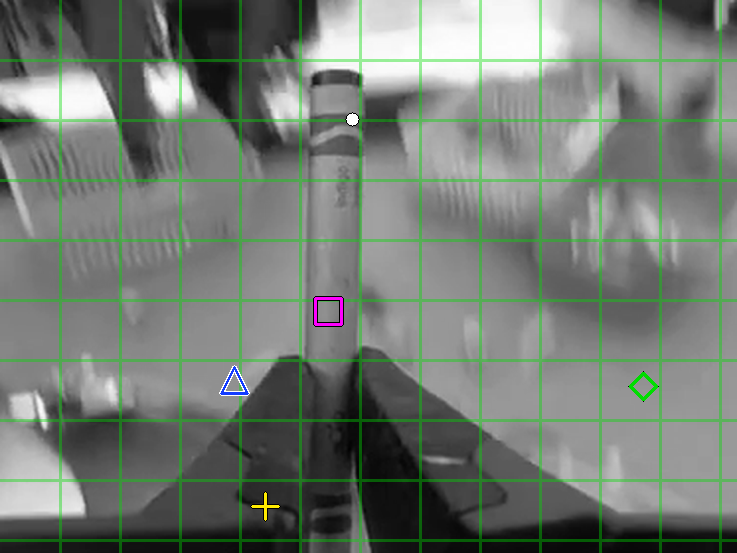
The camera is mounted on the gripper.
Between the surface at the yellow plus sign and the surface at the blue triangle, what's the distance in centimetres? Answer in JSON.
{"value_cm": 30.1}
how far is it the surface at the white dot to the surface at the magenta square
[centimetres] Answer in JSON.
{"value_cm": 2.9}
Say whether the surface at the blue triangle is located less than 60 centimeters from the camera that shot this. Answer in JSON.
{"value": true}
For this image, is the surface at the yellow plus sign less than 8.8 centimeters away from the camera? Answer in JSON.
{"value": true}
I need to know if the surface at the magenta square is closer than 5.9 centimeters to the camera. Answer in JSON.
{"value": false}
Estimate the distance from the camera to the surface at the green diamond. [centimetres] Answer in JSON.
{"value_cm": 38.1}
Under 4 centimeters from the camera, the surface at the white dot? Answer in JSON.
{"value": false}
